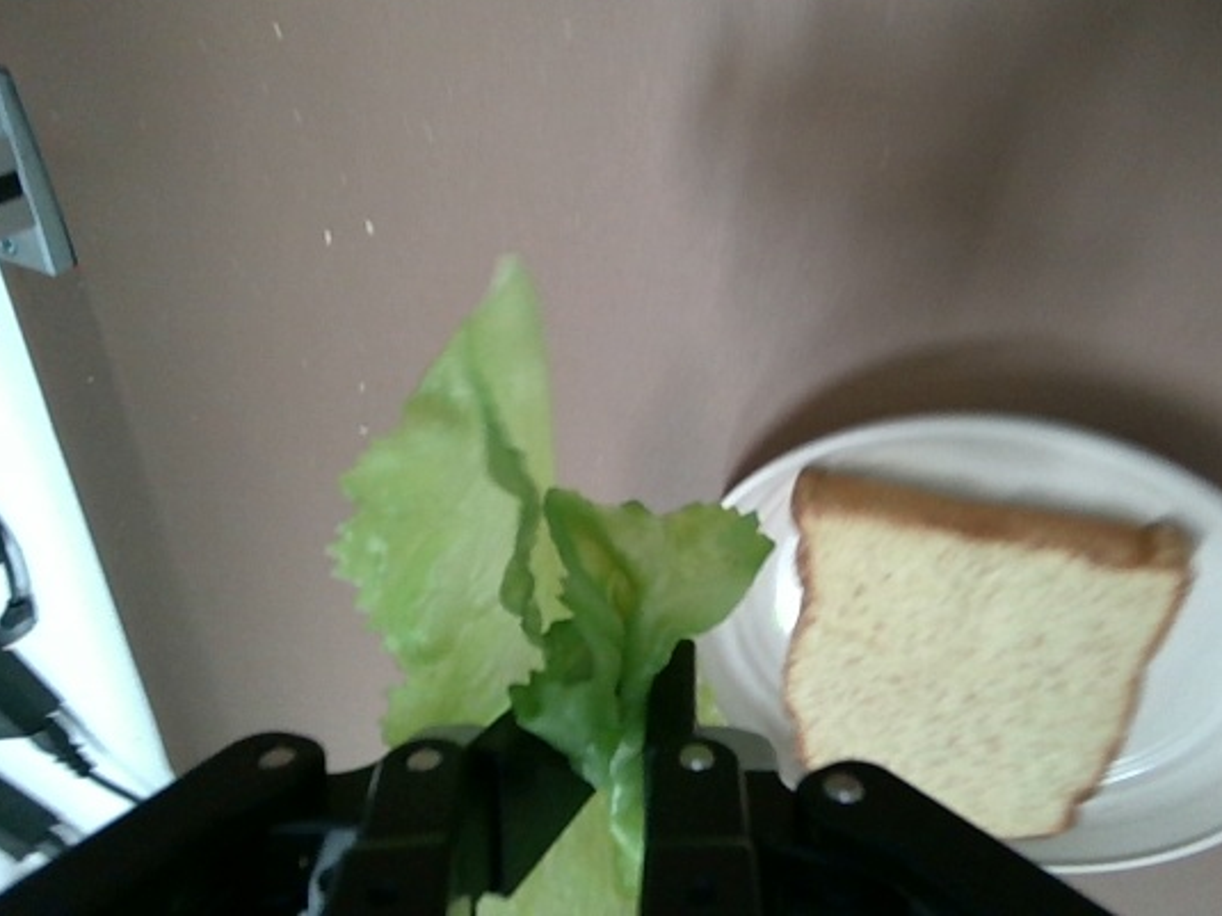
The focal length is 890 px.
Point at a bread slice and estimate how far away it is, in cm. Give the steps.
Location: (971, 647)
Opposite edges: (794, 635), (1139, 689)
Size in the image = sqrt((1139 - 794)^2 + (689 - 635)^2) = 349 px
Real size ≈ 10.9 cm
Distance = focal length * real size / size in the image = 890 * 10.9 / 349 = 27.8 cm
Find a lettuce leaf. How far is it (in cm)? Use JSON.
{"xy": [531, 597], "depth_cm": 14.2}
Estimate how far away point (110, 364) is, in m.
0.389
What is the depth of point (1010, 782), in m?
0.307
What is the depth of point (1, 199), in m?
0.323
